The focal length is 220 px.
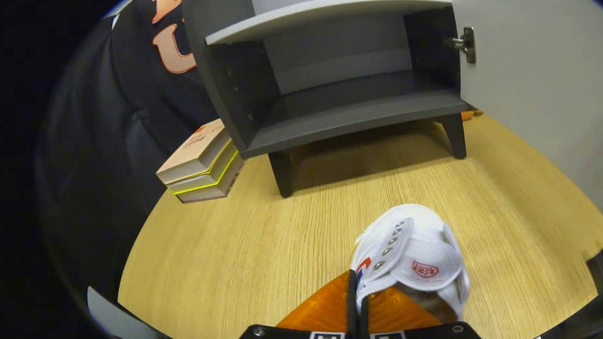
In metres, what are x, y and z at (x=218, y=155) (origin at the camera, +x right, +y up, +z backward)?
(-0.182, 0.037, -0.465)

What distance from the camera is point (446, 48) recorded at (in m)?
0.261

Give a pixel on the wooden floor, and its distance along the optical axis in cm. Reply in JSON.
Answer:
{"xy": [244, 247], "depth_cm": 32.4}

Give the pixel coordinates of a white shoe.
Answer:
(418, 247)

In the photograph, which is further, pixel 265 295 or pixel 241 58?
pixel 241 58

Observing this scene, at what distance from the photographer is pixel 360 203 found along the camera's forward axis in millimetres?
317

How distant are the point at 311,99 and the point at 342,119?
0.158m

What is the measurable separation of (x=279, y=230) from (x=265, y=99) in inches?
11.17

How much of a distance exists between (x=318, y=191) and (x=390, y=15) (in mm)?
479

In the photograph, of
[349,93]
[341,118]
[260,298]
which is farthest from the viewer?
[349,93]

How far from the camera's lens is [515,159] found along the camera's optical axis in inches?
10.22

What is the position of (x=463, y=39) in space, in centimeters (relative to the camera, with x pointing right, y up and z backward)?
(18.8, 20.1, -18.4)

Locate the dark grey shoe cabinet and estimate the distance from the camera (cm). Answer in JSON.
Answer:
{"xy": [340, 112], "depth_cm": 32.6}

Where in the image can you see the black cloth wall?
(108, 131)

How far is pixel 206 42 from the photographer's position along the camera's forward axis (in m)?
0.231

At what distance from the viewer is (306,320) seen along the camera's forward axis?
0.082 m

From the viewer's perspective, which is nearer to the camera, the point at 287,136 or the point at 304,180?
the point at 287,136

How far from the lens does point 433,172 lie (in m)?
0.316

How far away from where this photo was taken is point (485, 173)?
0.872 ft

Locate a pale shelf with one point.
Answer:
[326,13]

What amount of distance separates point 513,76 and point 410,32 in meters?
0.345

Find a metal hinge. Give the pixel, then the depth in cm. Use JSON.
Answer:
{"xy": [466, 44], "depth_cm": 18.6}

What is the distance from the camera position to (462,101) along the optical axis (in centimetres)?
25.2
